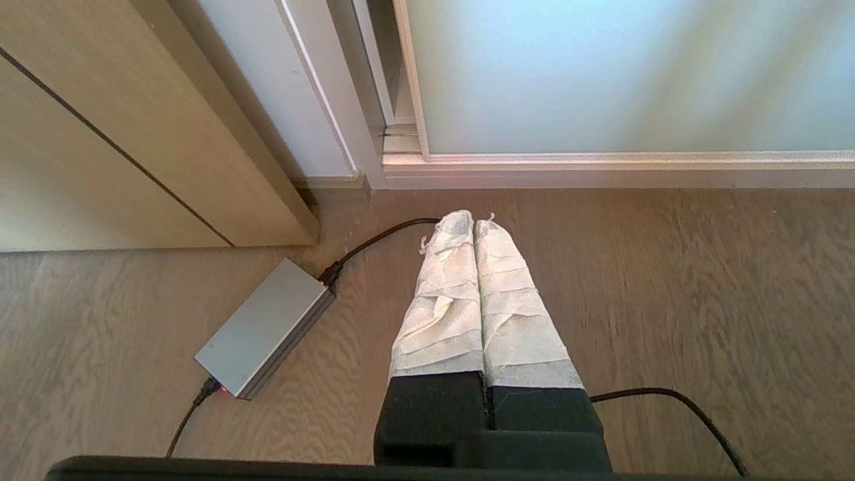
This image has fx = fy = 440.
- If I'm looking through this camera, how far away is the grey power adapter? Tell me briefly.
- Close to 68.2 centimeters.
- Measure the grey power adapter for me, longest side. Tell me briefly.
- Roughly 20.5 centimeters at its longest.
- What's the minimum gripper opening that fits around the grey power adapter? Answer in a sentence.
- I'd say 10.8 centimeters.
